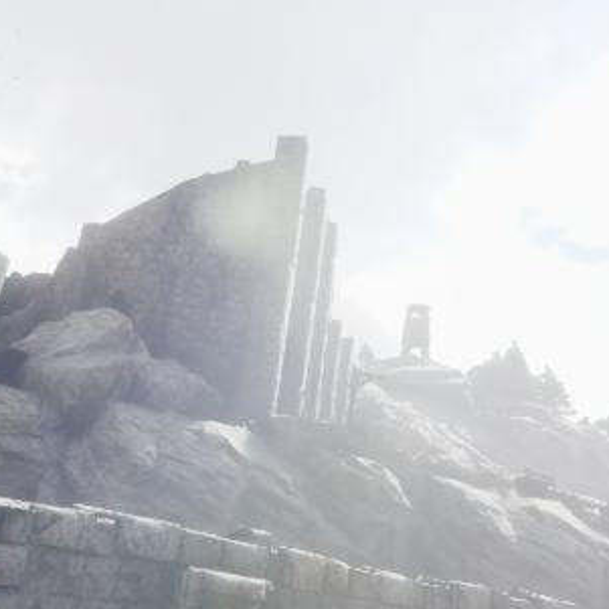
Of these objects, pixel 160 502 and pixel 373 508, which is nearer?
pixel 160 502

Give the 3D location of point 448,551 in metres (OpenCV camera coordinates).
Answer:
(3.78, 6.95, 21.34)

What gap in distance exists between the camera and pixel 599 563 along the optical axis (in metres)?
22.4

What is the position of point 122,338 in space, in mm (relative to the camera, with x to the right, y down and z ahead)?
(-6370, 1206, 21928)

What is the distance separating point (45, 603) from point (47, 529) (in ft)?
2.33

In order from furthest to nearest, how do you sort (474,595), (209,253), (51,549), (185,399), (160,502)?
(209,253)
(185,399)
(160,502)
(474,595)
(51,549)

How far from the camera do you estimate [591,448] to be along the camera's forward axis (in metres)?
72.9

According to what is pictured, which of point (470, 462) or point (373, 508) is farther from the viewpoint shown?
point (470, 462)

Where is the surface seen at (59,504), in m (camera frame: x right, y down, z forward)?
(-6.71, 5.40, 17.46)

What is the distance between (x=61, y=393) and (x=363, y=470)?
373 inches

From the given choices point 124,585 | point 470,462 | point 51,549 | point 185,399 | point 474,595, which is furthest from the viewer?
point 470,462

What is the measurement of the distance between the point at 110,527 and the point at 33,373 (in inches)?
611

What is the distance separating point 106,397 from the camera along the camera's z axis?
20118 mm

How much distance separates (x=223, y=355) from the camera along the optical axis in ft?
88.2

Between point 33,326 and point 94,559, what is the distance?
942 inches

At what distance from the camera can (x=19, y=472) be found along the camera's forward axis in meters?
17.7

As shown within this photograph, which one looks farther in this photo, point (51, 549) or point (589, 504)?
point (589, 504)

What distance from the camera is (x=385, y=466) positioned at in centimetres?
2329

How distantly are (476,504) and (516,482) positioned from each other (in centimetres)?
475

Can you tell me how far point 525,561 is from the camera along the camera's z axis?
21432mm

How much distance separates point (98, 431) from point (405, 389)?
229 ft

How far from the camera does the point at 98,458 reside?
59.1 ft

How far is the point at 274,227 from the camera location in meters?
27.9
